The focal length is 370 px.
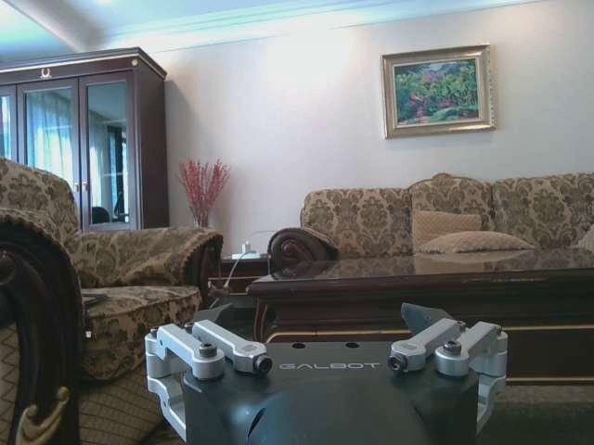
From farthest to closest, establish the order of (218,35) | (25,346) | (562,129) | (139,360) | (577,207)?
1. (218,35)
2. (562,129)
3. (577,207)
4. (139,360)
5. (25,346)

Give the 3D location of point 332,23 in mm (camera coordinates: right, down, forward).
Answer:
(270, -1626, 2890)

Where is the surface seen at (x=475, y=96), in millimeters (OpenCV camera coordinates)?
(1314, -975, 2700)

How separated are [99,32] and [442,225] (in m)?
3.216

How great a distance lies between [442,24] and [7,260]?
3.135 metres

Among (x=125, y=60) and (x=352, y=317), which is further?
(x=125, y=60)

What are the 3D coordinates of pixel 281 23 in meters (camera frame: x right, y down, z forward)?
(-0.139, -1.658, 2.945)

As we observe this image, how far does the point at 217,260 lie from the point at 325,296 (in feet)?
3.342

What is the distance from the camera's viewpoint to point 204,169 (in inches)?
114.35

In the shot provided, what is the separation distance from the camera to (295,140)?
2884 mm

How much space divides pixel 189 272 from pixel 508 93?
263.1 cm

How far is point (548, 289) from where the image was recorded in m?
0.622

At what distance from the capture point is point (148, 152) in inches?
107.42

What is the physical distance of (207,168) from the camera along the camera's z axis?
2.954 metres

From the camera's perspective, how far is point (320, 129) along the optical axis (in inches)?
112.69

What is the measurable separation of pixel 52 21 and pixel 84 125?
879 mm

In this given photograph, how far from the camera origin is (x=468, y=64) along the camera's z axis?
8.895 ft

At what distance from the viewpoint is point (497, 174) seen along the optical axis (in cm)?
266.6

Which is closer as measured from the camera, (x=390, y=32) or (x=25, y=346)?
(x=25, y=346)

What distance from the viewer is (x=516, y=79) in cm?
268.2

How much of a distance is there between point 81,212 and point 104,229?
19.6cm

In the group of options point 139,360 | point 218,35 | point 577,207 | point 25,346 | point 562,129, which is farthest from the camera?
point 218,35

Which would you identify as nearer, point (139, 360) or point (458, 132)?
point (139, 360)
